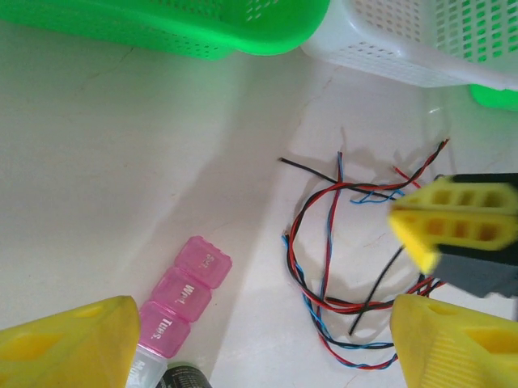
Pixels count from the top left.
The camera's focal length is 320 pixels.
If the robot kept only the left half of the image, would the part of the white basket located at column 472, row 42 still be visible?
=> no
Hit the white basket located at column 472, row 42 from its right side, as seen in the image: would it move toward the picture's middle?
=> yes
